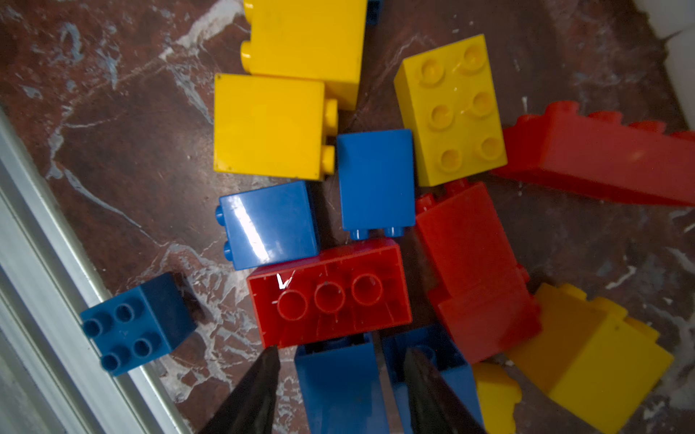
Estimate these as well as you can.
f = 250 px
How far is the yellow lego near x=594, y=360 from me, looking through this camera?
Its depth is about 94 millimetres.
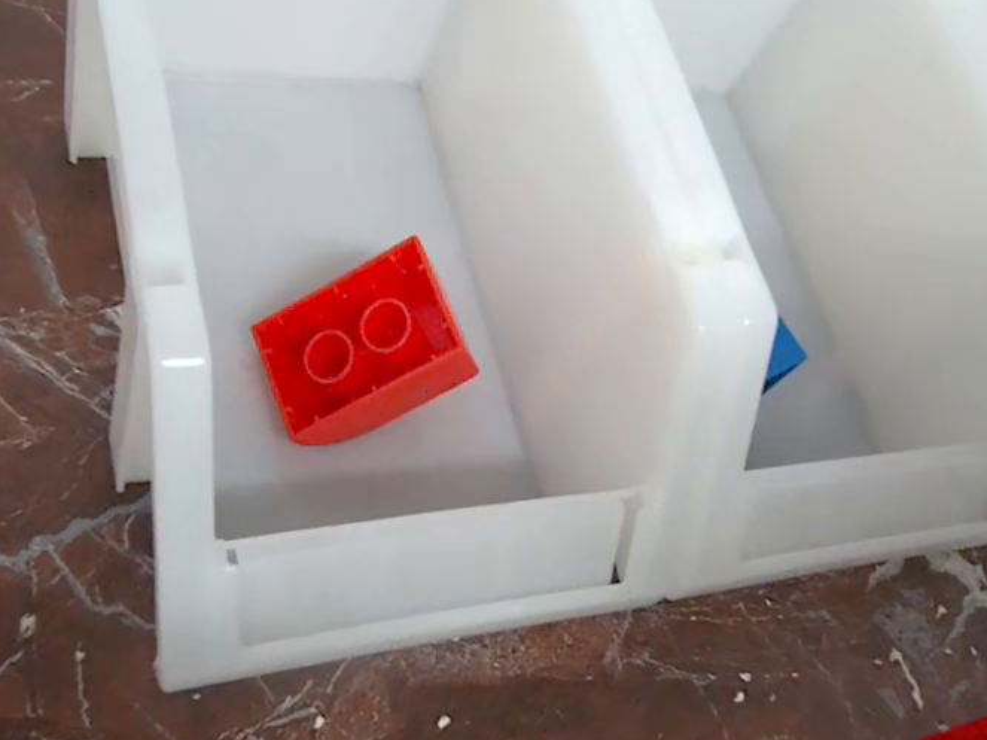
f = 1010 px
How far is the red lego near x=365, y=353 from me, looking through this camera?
Its depth is about 248 millimetres.
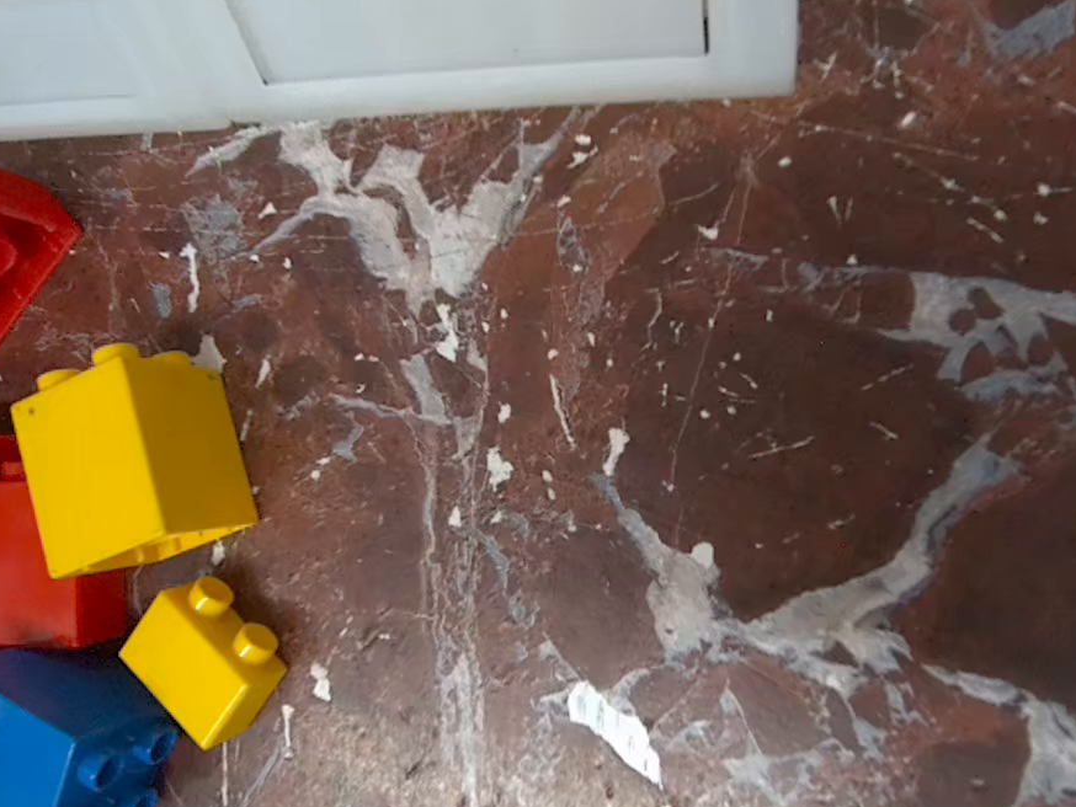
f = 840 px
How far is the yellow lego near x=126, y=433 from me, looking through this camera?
Its depth is about 181 millimetres.
